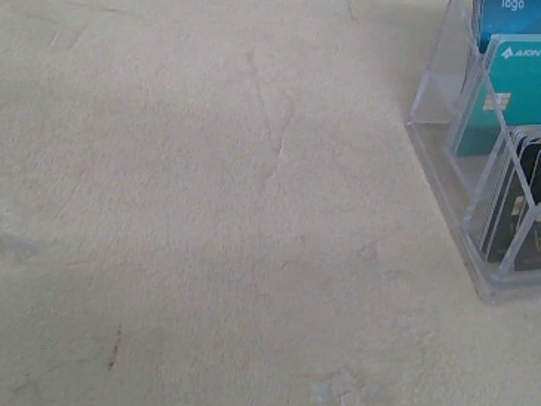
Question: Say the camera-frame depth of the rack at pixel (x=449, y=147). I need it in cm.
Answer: 25.4 centimetres

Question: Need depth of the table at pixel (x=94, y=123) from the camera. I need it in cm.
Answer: 24.3 centimetres

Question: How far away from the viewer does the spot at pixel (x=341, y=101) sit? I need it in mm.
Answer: 282 millimetres

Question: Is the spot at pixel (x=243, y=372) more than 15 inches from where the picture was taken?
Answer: Nope

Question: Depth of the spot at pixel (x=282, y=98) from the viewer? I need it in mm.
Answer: 275 millimetres

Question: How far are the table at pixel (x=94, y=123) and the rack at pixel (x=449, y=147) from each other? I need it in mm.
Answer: 154 millimetres

